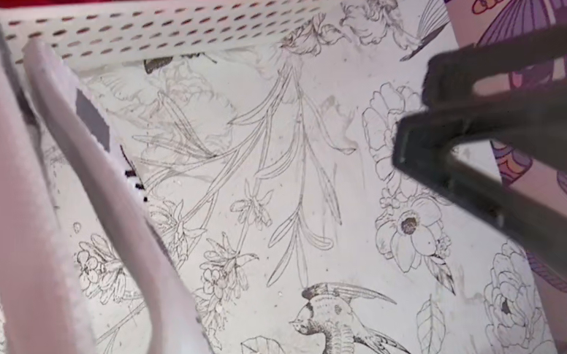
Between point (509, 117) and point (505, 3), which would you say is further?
point (505, 3)

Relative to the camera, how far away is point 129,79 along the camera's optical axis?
13.97 inches

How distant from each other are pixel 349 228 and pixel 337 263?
1.34 inches

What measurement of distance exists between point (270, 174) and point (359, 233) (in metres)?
0.104

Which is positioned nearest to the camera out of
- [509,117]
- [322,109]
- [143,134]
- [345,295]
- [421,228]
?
[509,117]

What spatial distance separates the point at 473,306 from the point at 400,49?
25.1 cm

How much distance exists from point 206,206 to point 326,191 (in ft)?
0.413

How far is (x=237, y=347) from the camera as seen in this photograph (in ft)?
1.182

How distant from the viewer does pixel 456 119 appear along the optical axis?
0.517ft

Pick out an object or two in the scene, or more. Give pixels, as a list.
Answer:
- white socks (26, 301)

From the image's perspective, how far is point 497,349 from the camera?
1.858 feet

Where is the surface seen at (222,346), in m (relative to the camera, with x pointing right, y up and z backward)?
(-0.043, -0.116, -0.352)

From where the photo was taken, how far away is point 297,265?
419mm

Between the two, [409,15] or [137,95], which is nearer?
[137,95]

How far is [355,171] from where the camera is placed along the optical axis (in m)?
0.491

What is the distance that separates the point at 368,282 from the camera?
0.469m

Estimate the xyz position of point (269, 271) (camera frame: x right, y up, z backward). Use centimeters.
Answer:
(-1.2, -7.1, -39.8)

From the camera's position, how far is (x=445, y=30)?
63.9 centimetres
